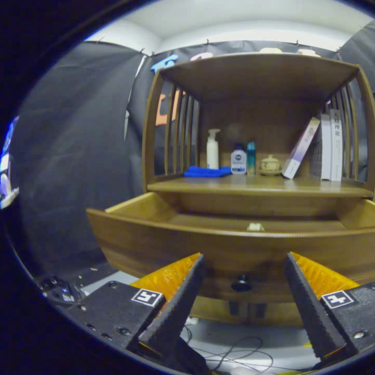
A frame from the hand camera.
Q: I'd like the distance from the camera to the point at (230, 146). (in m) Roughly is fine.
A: Estimated at 0.65 meters.
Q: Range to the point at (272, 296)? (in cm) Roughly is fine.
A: About 16 centimeters.
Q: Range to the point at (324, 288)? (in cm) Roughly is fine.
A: 6 centimeters or so.
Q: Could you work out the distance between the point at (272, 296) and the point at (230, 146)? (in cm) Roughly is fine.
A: Somewhere around 62 centimeters.
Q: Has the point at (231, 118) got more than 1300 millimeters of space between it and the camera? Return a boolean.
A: False
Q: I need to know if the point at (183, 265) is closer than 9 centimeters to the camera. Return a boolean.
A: False
